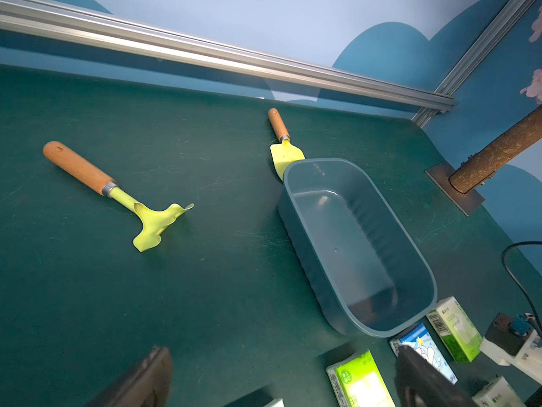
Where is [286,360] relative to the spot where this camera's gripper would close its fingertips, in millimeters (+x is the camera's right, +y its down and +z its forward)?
(11, 104, 147)

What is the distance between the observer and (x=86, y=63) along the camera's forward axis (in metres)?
0.38

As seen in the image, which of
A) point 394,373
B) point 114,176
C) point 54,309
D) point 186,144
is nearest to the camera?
point 54,309

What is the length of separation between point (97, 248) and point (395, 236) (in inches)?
14.73

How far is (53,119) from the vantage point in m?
0.33

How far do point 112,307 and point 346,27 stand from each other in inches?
22.63

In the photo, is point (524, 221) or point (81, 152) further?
point (524, 221)

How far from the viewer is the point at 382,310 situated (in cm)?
30.0

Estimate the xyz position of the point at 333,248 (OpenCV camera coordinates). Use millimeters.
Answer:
(96, 65, 335)

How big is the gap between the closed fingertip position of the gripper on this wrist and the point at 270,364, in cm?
17.6

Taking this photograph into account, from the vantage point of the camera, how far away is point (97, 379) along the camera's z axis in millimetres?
194

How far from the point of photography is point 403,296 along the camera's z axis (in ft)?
1.01

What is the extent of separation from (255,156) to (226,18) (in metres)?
0.22

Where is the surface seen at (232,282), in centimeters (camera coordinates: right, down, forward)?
(-4.5, 8.8, 27.0)

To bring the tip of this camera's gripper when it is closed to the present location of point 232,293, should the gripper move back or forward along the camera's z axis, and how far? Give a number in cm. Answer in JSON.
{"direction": "forward", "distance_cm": 17.1}

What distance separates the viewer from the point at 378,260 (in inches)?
13.56

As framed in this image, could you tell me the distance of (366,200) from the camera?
36.0 centimetres

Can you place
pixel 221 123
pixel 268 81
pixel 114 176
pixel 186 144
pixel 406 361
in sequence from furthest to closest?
pixel 268 81 > pixel 221 123 > pixel 186 144 > pixel 114 176 > pixel 406 361

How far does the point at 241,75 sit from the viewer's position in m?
0.47

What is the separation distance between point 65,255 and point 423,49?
0.77 meters

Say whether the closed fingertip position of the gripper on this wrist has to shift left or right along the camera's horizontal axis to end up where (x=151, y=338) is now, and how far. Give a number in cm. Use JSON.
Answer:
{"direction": "left", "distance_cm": 12.0}

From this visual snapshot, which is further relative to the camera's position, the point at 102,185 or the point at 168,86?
the point at 168,86

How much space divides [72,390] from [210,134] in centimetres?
33.2

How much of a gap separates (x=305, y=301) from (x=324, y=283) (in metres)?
0.04

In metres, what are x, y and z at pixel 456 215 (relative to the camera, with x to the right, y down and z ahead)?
(0.419, 0.027, 0.488)

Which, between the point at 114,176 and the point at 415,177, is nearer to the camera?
the point at 114,176

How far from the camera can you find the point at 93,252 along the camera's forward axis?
248 millimetres
